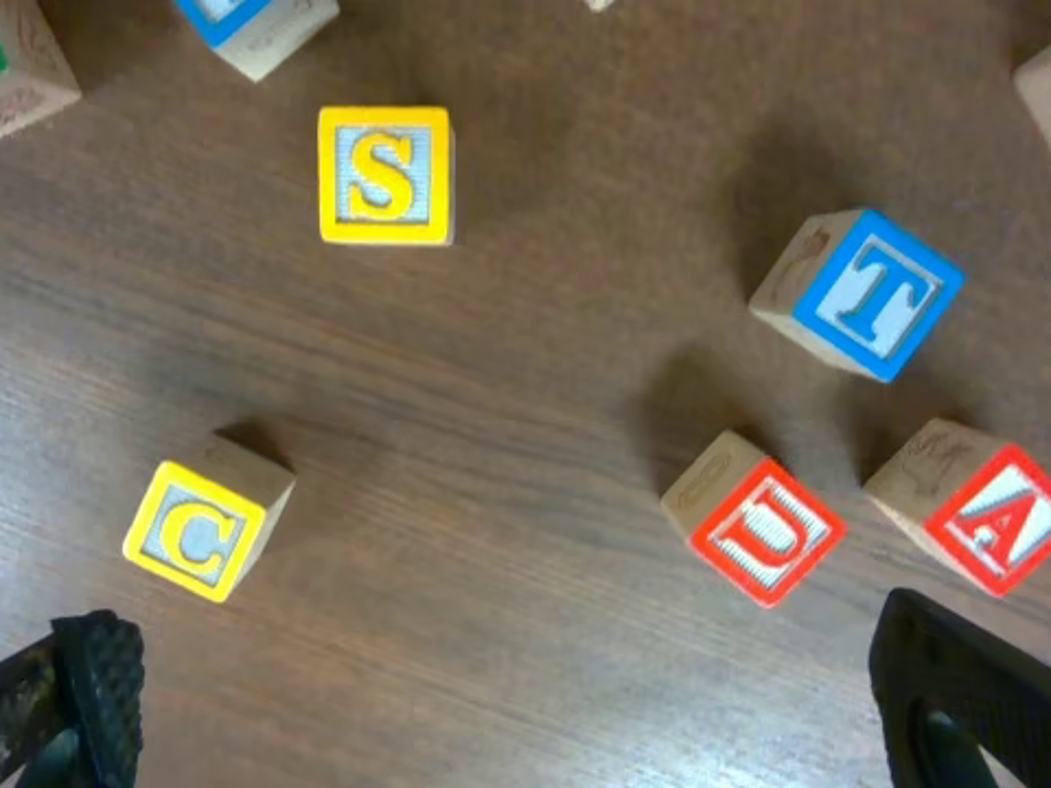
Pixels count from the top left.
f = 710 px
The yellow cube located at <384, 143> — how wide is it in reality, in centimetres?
Around 3.0cm, I'd say.
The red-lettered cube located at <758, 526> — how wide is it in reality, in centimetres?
Around 3.9cm, I'd say.
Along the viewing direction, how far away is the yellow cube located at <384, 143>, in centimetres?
It's roughly 16.2cm from the lens.
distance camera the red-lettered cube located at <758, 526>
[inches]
Its depth is about 7.0in.
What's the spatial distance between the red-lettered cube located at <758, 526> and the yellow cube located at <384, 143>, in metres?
It's about 0.130m.
